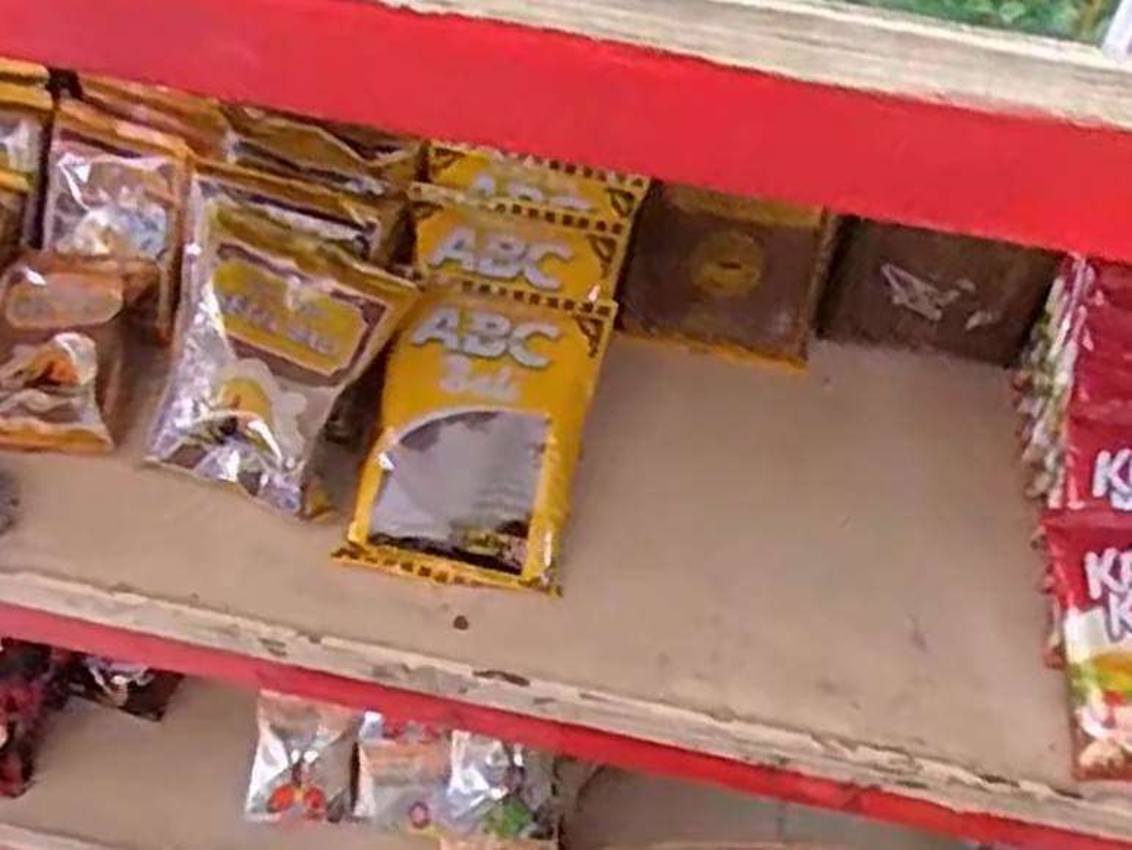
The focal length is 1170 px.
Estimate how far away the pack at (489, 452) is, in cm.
68.7
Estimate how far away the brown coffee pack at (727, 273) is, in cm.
79.2
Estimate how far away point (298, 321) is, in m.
0.674
